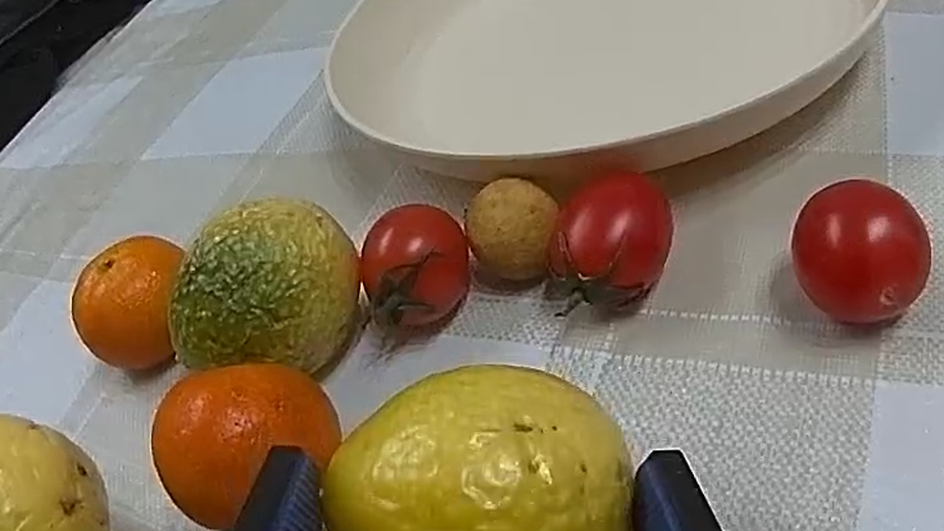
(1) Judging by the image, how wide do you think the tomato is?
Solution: About 2.7 cm
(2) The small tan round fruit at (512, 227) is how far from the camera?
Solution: About 18.8 cm
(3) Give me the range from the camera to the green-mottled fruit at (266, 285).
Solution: About 17.7 cm
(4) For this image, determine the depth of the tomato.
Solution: About 18.4 cm
